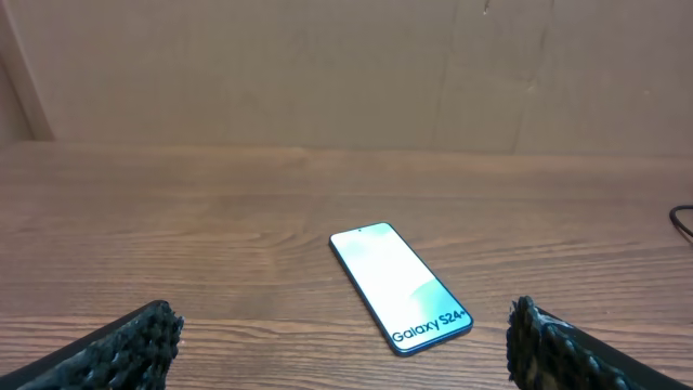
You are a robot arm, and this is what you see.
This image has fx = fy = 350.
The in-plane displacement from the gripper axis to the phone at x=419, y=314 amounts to 6.1 centimeters to the right and 14.7 centimeters down.
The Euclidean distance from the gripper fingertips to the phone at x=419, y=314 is 21.9 centimeters.
